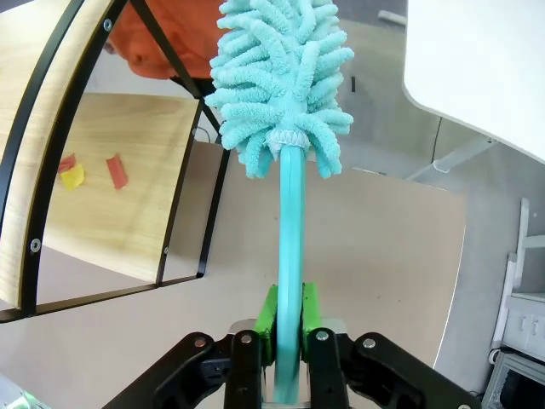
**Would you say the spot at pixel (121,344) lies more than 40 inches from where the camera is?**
no

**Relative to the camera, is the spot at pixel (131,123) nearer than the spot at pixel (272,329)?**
no

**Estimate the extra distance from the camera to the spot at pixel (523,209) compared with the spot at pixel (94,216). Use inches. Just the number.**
28

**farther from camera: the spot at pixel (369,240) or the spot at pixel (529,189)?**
spot at pixel (529,189)

